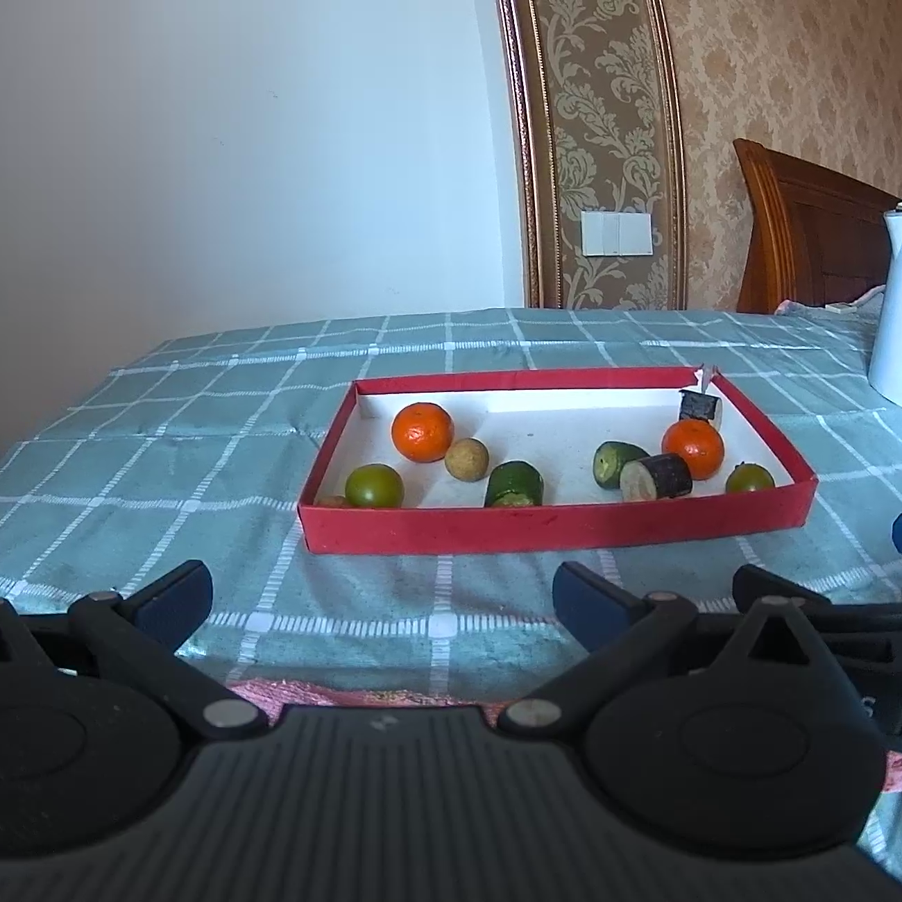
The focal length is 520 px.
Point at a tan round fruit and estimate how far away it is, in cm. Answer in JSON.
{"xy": [467, 458], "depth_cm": 32.4}
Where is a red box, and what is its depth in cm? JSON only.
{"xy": [599, 524], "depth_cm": 25.3}
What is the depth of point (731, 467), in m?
0.312
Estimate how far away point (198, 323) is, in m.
0.951
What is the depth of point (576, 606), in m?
0.120
